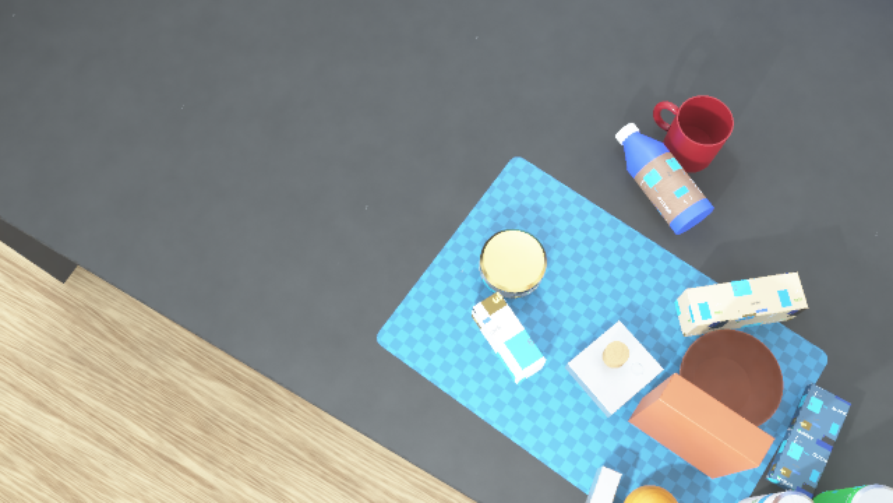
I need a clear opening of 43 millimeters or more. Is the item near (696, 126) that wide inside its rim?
Yes
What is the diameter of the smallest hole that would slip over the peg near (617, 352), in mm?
29
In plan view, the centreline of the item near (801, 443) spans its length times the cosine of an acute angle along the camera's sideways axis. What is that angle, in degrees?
60
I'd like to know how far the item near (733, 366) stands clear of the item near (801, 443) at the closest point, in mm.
34
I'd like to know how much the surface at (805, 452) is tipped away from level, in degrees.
0
